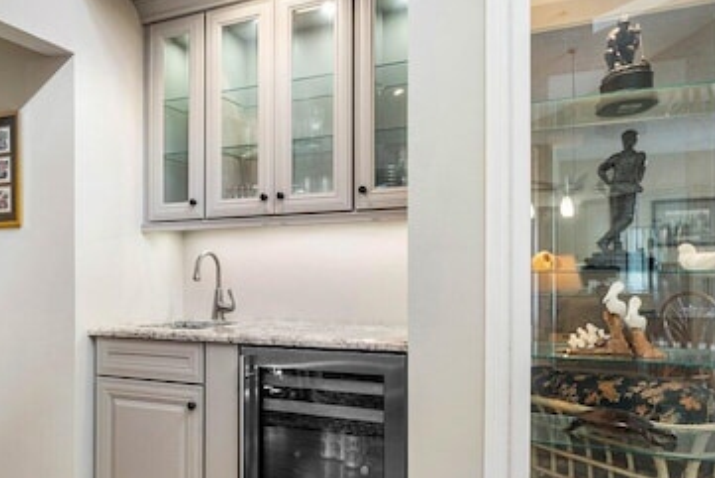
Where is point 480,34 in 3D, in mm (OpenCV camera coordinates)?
(342, -581, 1975)

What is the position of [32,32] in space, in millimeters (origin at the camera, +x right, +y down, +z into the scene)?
(-1270, -803, 2455)

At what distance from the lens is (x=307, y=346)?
90.2 inches

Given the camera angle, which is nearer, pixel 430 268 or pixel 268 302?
pixel 430 268

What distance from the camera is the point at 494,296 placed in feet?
6.18

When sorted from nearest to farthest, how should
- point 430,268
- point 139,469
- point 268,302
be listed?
point 430,268, point 139,469, point 268,302

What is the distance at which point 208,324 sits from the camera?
3015 millimetres

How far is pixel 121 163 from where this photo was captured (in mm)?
2917

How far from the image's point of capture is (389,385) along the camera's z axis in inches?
86.6

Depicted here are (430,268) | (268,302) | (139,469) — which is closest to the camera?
(430,268)

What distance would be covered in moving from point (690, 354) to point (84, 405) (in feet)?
7.34

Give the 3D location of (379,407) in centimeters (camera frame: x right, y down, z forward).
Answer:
(7, 58, 222)

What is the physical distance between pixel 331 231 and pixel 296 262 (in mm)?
233

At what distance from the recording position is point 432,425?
1953 millimetres

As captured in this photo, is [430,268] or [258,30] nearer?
[430,268]

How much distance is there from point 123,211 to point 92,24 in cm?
82

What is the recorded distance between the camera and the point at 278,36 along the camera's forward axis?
9.24ft

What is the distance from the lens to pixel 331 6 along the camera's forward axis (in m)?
2.75

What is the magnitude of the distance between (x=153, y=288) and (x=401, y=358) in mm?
1460

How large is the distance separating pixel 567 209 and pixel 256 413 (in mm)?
1305

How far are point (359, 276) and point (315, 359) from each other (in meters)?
0.69

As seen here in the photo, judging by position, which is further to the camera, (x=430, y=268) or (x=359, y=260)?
(x=359, y=260)

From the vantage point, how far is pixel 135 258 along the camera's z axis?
2.97 meters
